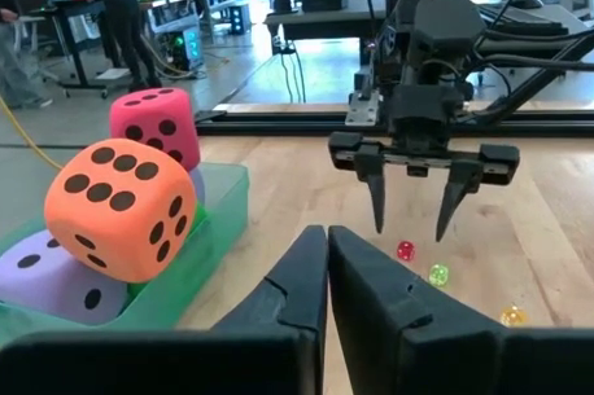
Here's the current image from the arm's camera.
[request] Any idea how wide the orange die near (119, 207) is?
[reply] A grasp on the orange die near (119, 207) requires a jaw opening of about 101 mm.
